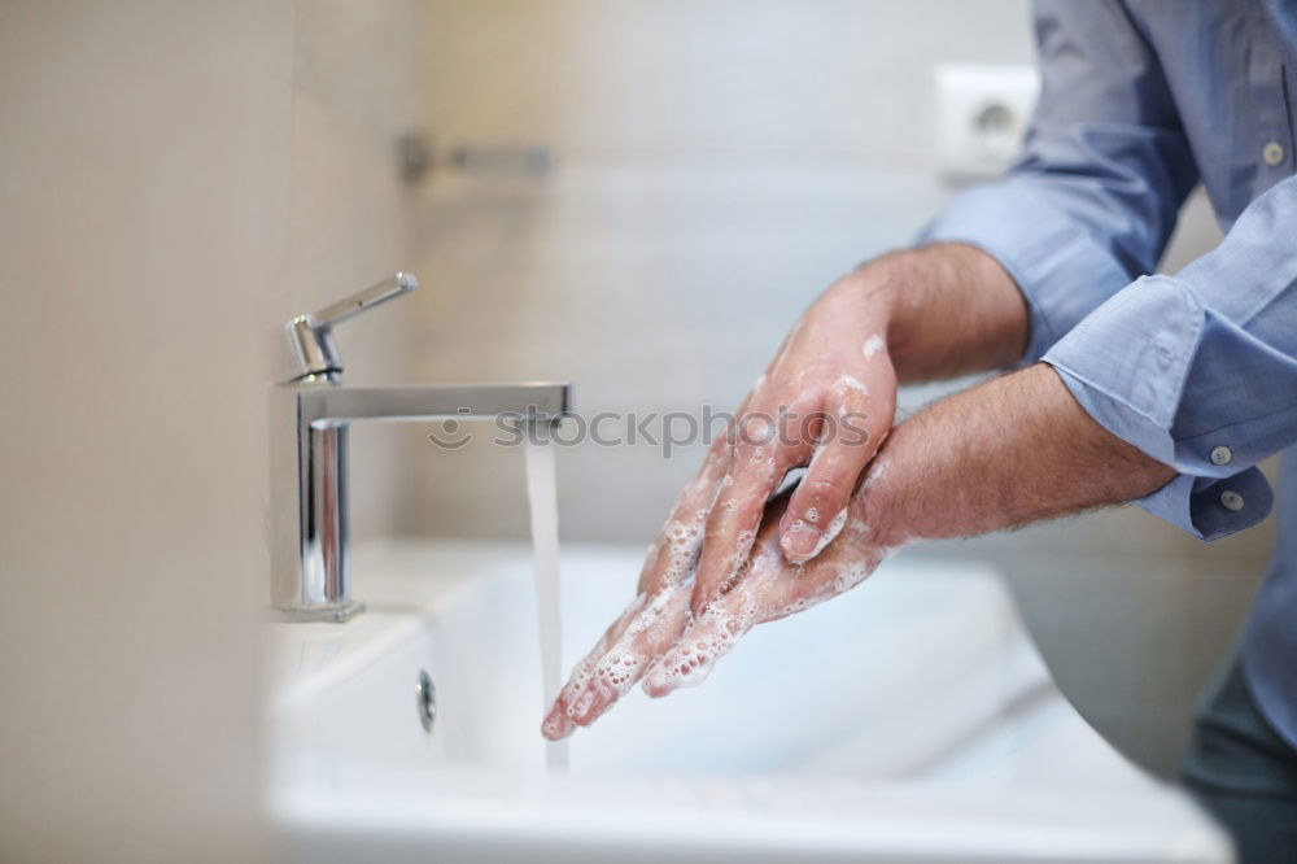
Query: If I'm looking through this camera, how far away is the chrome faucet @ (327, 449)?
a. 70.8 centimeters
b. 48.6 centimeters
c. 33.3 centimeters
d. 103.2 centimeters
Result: a. 70.8 centimeters
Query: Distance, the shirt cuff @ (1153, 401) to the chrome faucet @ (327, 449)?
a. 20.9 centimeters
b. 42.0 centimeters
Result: b. 42.0 centimeters
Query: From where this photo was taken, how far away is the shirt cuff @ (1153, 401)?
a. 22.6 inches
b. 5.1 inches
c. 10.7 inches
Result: a. 22.6 inches
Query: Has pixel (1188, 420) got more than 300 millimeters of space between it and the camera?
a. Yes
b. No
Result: a. Yes
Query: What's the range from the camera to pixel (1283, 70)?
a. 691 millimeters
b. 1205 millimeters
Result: a. 691 millimeters
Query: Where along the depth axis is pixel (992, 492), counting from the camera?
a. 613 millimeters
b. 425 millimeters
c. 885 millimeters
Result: a. 613 millimeters
